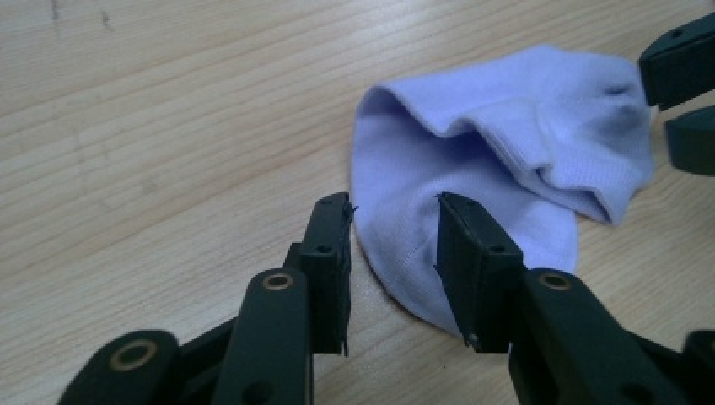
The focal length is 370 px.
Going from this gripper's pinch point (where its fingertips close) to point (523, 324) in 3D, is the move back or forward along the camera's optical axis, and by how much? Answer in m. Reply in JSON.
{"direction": "back", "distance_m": 0.046}

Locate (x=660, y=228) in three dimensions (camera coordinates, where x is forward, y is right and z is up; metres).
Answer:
(0.131, 0.109, -0.009)

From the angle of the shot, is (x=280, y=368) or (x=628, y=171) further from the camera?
(x=628, y=171)

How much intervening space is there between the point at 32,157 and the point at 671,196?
0.793 ft

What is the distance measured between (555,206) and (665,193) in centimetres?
4.9

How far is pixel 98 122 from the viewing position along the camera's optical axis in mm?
145

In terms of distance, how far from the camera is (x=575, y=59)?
14.8cm

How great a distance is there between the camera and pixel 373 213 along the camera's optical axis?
4.51 inches

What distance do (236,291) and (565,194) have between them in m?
0.12

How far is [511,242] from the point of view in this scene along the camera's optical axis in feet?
0.24

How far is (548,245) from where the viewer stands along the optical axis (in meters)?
0.11

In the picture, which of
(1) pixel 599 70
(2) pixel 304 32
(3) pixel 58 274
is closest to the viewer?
(3) pixel 58 274

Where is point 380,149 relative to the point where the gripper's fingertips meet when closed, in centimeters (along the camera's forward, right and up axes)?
(2.1, -0.1, 2.7)

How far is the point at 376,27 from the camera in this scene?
0.18m

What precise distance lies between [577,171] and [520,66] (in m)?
0.05

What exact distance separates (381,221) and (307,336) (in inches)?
2.11

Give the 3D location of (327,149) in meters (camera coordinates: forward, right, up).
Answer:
(0.143, -0.012, 0.021)

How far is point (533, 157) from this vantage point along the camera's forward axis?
0.335 ft

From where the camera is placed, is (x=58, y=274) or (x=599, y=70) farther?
(x=599, y=70)

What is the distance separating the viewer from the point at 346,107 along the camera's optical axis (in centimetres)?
15.3

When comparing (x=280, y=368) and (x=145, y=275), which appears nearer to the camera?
(x=280, y=368)

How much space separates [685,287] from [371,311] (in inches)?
4.14

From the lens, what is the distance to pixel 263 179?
13.6 centimetres

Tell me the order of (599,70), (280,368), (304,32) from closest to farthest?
1. (280,368)
2. (599,70)
3. (304,32)

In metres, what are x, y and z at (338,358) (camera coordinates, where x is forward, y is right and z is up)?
(0.108, -0.006, -0.046)

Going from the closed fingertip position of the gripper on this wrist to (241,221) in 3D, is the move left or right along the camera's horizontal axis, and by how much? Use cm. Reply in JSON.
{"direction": "left", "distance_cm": 5.0}

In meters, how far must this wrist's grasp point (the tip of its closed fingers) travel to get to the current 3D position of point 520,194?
0.04
